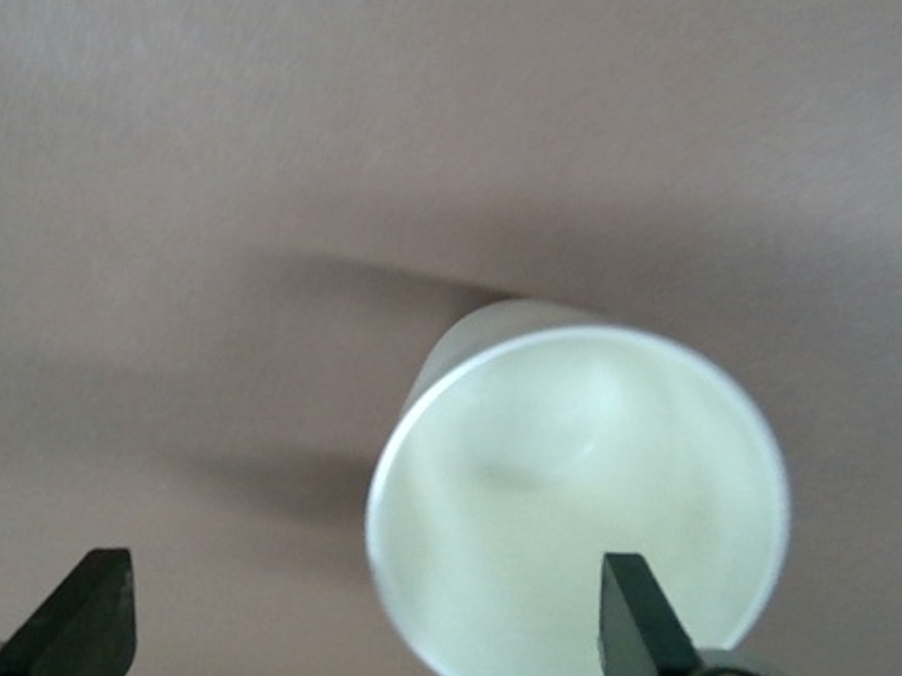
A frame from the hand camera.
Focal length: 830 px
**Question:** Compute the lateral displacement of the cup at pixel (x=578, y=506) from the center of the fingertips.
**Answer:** Right: 5.2 cm.

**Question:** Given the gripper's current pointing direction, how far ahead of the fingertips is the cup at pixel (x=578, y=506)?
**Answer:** About 5.3 cm.

